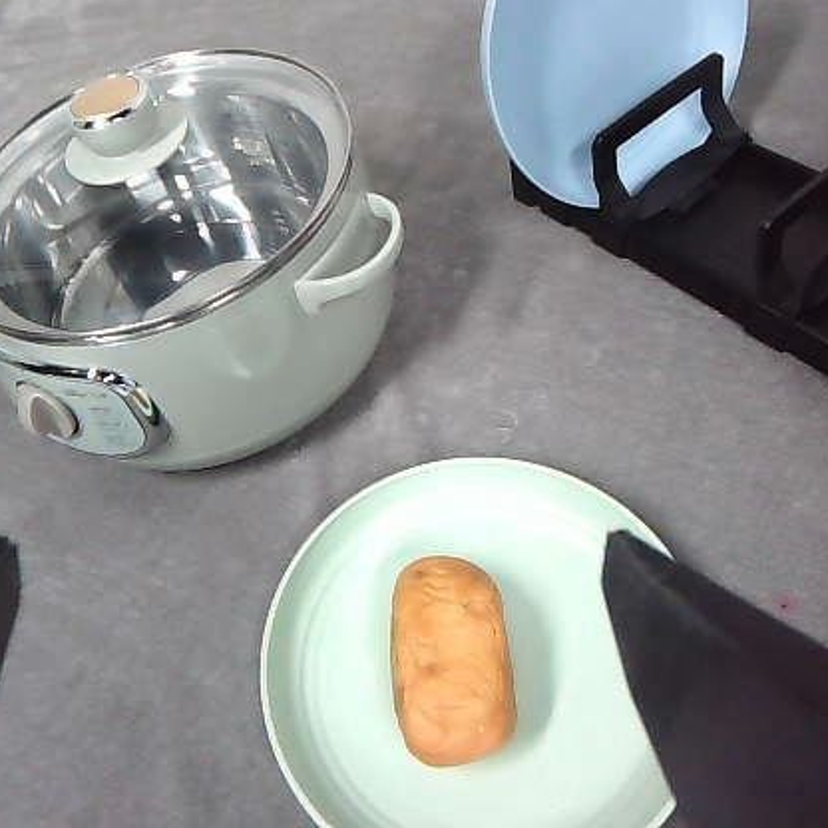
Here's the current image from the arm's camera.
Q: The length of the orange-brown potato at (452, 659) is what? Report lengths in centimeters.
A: 8.5
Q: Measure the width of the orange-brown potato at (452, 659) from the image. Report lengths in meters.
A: 0.049
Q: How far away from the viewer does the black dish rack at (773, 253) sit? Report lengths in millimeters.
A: 483
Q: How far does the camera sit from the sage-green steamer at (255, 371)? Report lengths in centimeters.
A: 46.1
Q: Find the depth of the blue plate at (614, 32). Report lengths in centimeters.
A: 56.1
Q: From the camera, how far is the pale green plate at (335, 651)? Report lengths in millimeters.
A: 441
